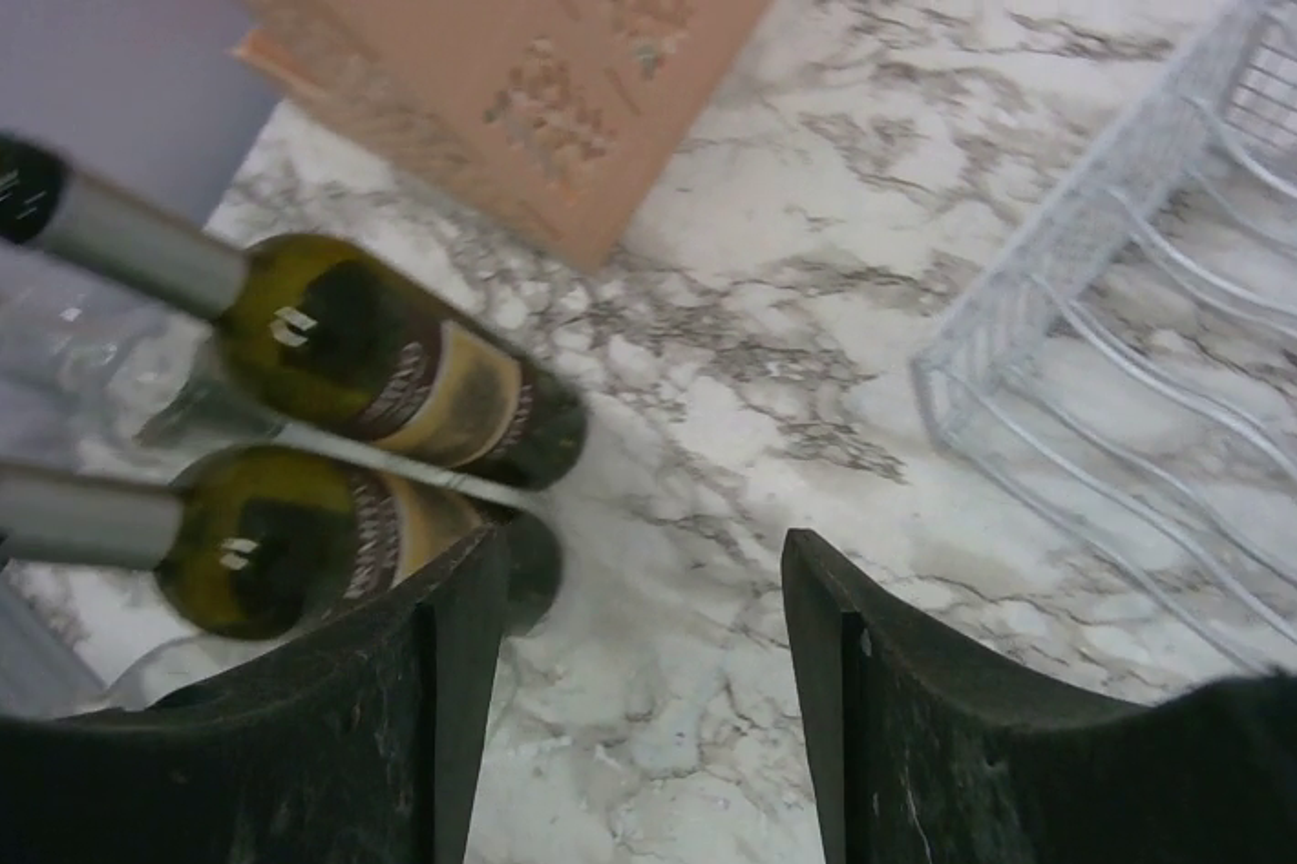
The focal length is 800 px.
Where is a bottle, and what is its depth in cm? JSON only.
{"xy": [357, 355], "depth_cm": 28.8}
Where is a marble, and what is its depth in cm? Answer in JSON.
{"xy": [901, 117], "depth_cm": 43.5}
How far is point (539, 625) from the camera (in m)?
0.44
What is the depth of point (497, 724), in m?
0.44
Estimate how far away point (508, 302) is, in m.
0.49
